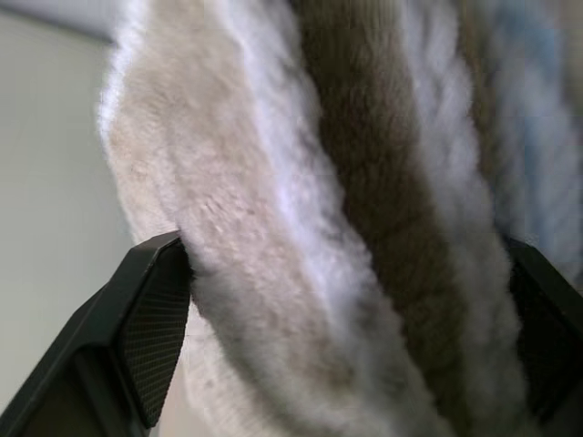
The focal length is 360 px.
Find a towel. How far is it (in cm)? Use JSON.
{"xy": [296, 181], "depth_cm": 6.0}
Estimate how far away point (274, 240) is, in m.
0.066
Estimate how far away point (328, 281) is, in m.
0.061
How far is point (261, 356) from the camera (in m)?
0.075
